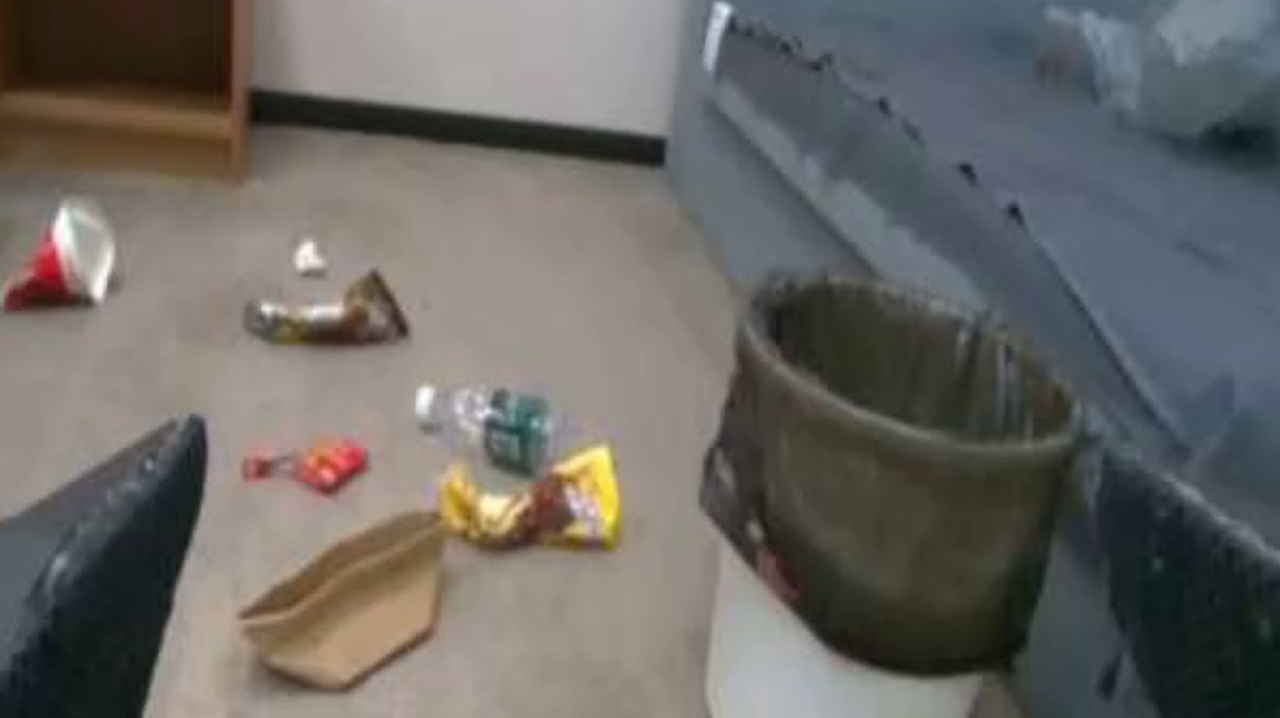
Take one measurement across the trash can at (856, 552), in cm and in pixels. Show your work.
Physical span ≈ 22.1 cm
Endpoints: (710, 516), (1034, 597)
Span in the image = √((1034 - 710)² + (597 - 516)²) = 334 px
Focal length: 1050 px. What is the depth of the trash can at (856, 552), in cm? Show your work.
Distance = focal length × physical span / span in the image = 1050 × 22.1 / 334 = 69.5 cm
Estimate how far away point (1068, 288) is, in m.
0.846
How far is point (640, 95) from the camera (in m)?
2.027
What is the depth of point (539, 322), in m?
1.403
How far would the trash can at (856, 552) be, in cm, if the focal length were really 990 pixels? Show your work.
Distance = focal length × physical span / span in the image = 990 × 22.1 / 334 = 65.5 cm
